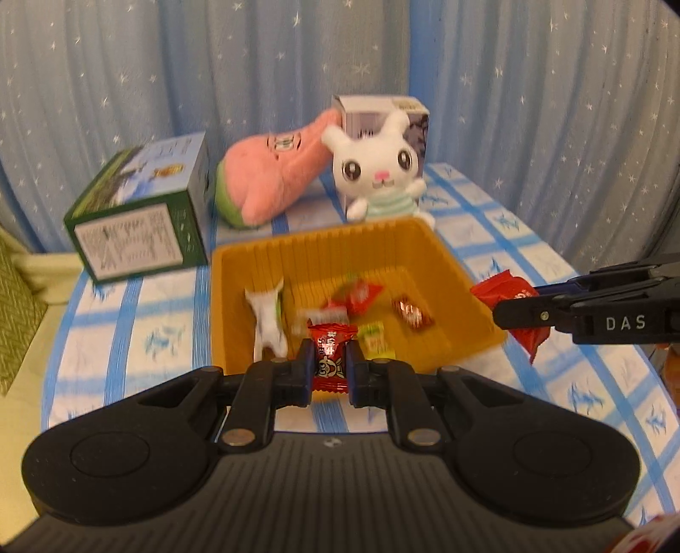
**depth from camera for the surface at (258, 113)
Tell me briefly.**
About 639mm.

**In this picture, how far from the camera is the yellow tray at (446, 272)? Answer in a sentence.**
That's 349mm.

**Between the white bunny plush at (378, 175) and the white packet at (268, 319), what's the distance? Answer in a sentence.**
They're about 233mm apart.

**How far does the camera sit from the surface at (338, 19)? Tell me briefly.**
458mm, roughly.

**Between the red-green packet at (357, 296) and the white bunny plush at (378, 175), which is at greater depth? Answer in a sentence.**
The white bunny plush is further.

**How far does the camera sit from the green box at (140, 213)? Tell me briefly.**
Approximately 354mm.

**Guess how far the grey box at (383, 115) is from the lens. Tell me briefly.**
Roughly 424mm from the viewpoint.

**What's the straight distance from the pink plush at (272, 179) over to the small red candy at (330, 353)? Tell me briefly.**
Straight line: 354mm.

